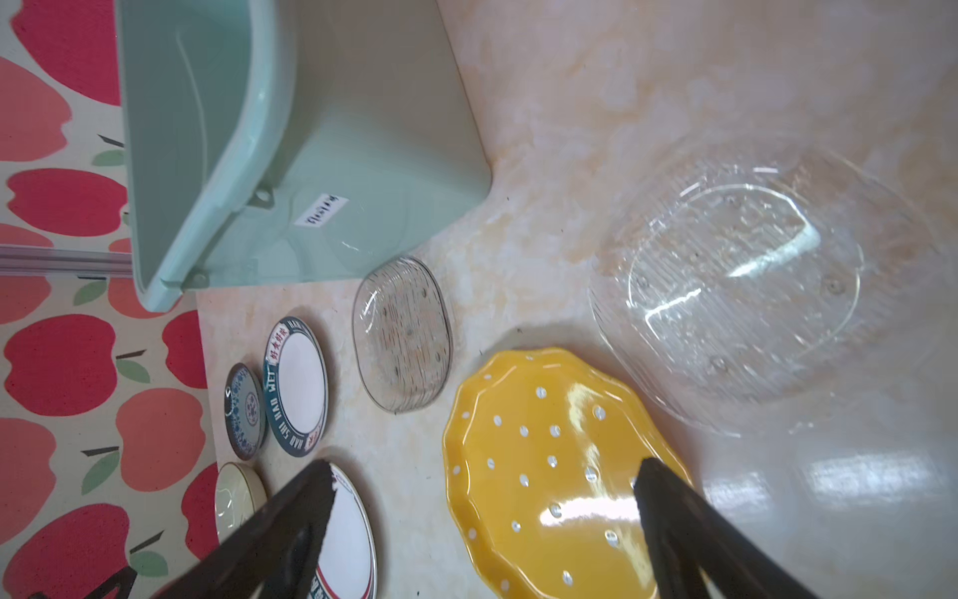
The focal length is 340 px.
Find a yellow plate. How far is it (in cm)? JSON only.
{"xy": [550, 438], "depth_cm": 25.8}
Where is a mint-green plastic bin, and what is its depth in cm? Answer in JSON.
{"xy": [304, 150], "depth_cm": 16.9}
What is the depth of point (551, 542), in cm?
25.8
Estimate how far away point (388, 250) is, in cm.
32.7
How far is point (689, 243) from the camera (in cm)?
21.1
